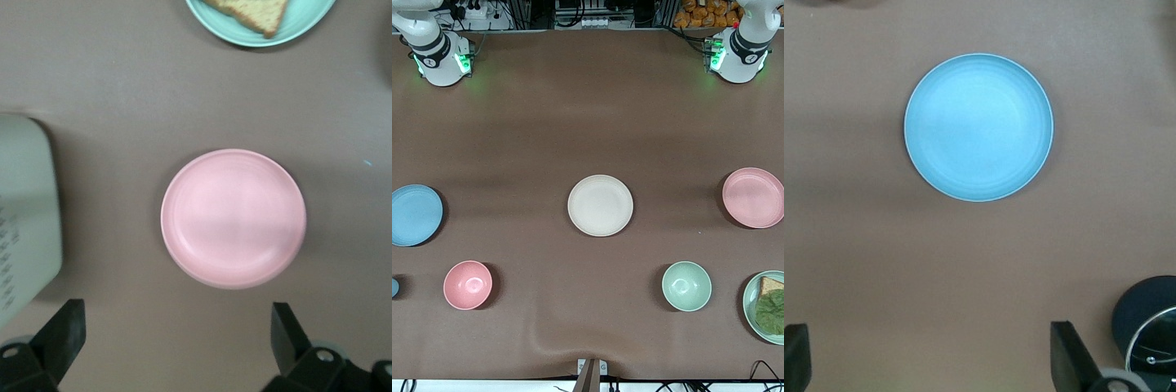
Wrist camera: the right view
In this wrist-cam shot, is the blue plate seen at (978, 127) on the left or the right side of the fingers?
I'd say right.

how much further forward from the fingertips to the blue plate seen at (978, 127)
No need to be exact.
Still 412 mm.

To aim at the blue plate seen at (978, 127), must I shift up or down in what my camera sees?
Up, in the image.

